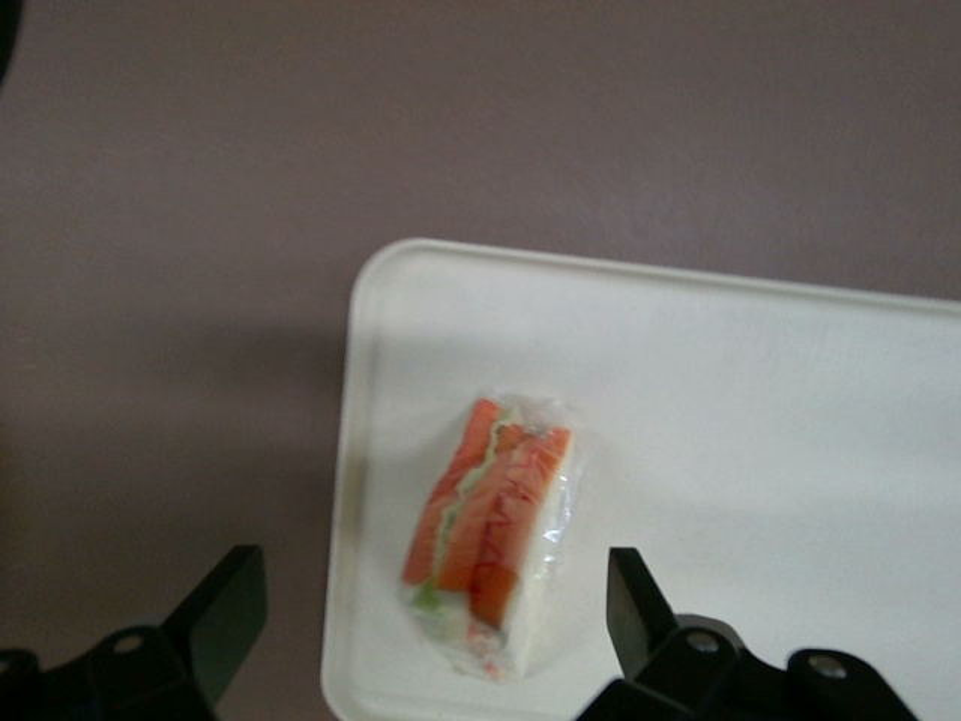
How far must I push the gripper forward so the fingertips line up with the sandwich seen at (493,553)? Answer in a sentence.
In the gripper's forward direction, the gap from the tips to the sandwich seen at (493,553) measures 0.048 m.
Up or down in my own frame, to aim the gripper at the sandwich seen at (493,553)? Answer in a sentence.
In the gripper's own frame, the vertical direction toward the sandwich seen at (493,553) is down.
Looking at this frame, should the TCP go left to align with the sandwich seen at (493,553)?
no
